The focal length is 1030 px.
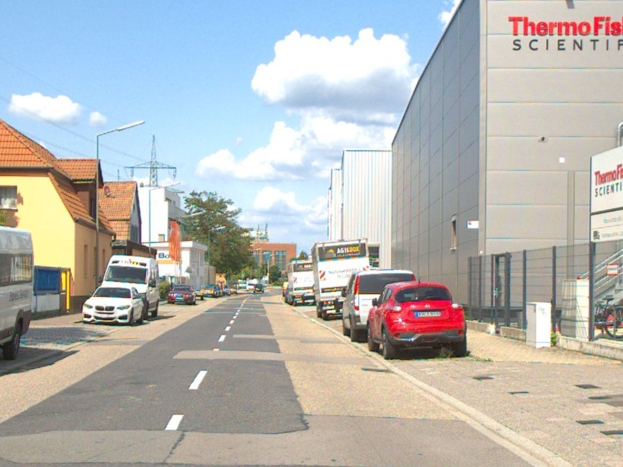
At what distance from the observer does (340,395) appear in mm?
14069

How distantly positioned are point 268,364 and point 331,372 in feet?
4.90

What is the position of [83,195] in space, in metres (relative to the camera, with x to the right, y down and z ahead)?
(-11.48, -1.83, 51.64)

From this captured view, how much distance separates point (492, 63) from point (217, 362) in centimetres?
1666

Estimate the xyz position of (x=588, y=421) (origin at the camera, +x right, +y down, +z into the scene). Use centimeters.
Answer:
(300, 194, 1117)

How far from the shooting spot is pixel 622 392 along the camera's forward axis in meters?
13.6

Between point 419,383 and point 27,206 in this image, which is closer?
point 419,383

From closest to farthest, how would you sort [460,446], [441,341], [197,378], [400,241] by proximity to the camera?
[460,446]
[197,378]
[441,341]
[400,241]

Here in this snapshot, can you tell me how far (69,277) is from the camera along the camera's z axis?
4613 cm

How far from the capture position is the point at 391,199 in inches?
3061

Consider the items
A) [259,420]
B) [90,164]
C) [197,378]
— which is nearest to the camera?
[259,420]

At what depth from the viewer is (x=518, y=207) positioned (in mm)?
32192

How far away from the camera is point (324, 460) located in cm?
869

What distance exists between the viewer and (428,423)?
11.4 metres

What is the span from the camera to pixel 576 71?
106 ft

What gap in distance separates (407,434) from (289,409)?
217cm

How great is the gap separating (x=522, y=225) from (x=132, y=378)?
62.2 feet

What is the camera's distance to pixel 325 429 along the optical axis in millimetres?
10710

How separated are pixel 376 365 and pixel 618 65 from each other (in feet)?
53.2

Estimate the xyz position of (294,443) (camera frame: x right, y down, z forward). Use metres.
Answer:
(-0.15, 1.88, 9.60)

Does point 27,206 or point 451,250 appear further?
point 27,206

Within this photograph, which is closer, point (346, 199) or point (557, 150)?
point (557, 150)

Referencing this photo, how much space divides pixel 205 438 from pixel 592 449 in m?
3.63
